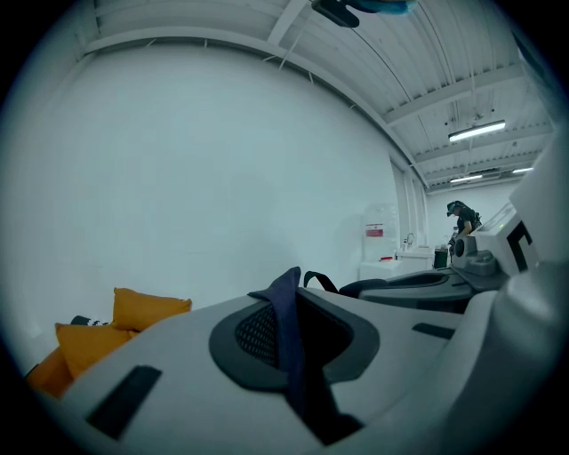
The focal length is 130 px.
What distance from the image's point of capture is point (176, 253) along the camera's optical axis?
0.482 m

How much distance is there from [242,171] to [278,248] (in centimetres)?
45.5

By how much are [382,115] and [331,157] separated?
1772 millimetres

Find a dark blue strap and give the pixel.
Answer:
[291,356]

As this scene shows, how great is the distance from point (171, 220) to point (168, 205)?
0.229 ft

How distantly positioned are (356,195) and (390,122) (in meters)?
1.761

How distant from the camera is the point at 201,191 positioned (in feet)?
1.827

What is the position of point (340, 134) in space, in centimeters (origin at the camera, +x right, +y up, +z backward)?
(54.8, 92.2, -115.5)

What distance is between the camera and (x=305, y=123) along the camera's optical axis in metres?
0.930

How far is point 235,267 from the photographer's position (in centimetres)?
60.2

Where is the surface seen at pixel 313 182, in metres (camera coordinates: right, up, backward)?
(0.190, 0.296, -0.893)

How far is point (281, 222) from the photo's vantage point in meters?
0.745

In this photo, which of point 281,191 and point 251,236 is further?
point 281,191

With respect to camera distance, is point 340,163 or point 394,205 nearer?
point 394,205

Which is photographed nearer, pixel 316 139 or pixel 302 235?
pixel 302 235

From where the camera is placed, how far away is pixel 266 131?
2.465ft

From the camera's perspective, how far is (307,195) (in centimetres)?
85.5

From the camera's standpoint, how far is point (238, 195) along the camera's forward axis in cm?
64.4
